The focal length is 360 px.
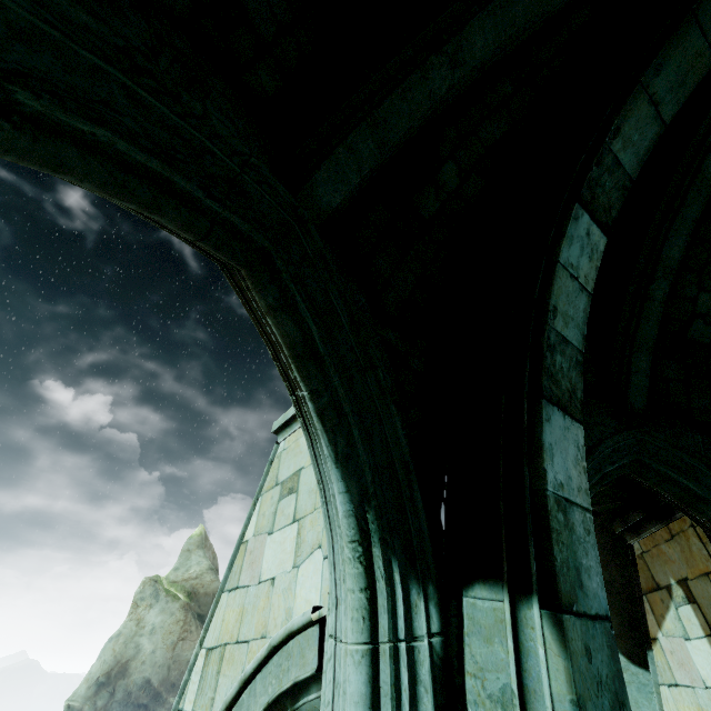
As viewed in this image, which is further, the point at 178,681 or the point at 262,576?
the point at 178,681

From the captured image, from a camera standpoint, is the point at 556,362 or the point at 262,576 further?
the point at 262,576

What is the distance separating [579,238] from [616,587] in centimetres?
540

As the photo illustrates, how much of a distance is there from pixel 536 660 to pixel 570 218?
222 cm

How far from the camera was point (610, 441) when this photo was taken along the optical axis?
267cm

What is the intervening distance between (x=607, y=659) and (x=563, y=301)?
1.67m

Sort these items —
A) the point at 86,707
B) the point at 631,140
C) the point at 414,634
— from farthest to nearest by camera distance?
the point at 86,707 → the point at 631,140 → the point at 414,634

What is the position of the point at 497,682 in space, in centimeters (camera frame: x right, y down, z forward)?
(52, 121, 131)

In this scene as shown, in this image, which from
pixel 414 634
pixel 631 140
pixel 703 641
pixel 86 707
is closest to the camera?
pixel 414 634

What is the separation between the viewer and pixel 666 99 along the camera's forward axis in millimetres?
2277

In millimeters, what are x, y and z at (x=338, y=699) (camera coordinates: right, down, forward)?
(-70, 1393, 1440)

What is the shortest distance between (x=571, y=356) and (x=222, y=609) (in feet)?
12.2

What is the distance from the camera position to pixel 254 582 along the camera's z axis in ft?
10.2

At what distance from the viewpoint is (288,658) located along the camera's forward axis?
88.5 inches

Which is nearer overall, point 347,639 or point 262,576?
point 347,639

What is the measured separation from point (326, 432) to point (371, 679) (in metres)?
0.95

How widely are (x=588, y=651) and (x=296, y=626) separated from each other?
1653 mm

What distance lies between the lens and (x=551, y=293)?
2021mm

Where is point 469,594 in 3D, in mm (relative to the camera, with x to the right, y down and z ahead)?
(493, 1037, 1540)

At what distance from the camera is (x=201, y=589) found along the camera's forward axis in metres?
38.8

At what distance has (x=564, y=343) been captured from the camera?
79.5 inches

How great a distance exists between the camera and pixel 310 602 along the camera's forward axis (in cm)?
238

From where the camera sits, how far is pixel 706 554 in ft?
12.0
